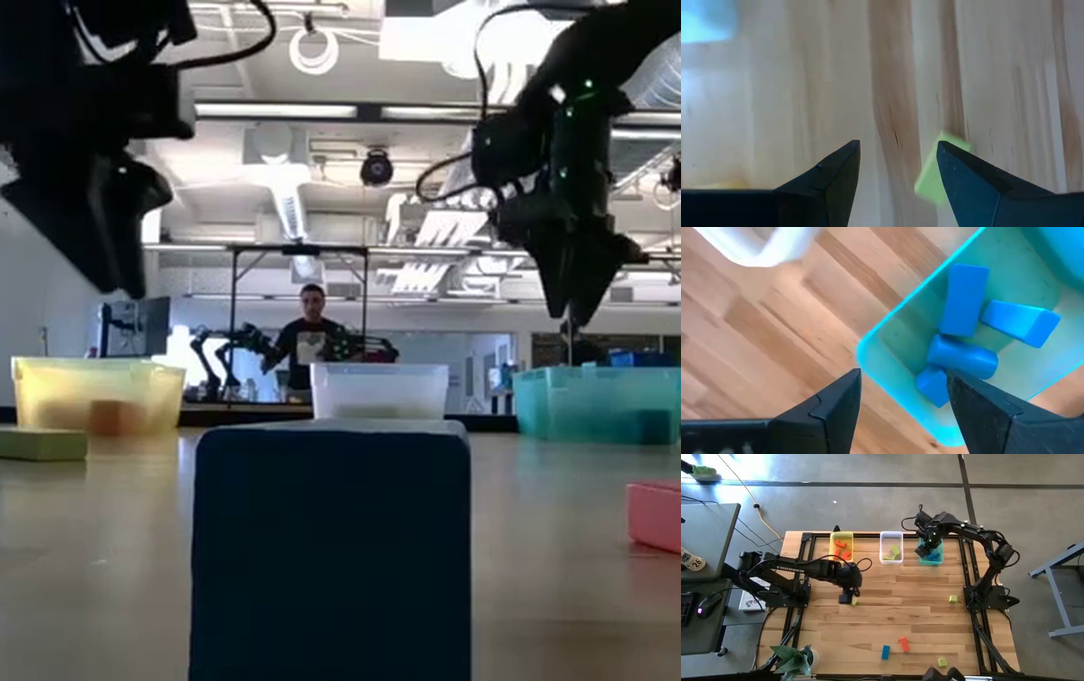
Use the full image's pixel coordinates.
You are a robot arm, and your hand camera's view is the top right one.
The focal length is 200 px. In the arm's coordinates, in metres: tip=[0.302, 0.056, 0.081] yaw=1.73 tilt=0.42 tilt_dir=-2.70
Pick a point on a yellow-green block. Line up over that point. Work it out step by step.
Yellow-green block: at (934, 180)
Spot straight below the gripper: (906, 139)
Gap right in the picture ≈ 0.026 m
Gap up in the picture ≈ -0.039 m
Picture right, in the arm's axes = (cos(yaw), sin(yaw)) = (cos(1.73), sin(1.73)) = (-0.159, 0.987)
Picture up, in the arm's axes = (-sin(yaw), cos(yaw)) = (-0.987, -0.159)
Move = gap right * picture right + gap up * picture up = 0.026 * (-0.159, 0.987) + (-0.039) * (-0.987, -0.159) = (0.034, 0.032) m
New position = tip + move = (0.302, 0.056) + (0.034, 0.032) = (0.336, 0.088) m
Length of the move = sqrt(0.034^2 + 0.032^2) = 0.047 m
Lined up already (within 0.02 m)? 0.047 >= 0.02, so no
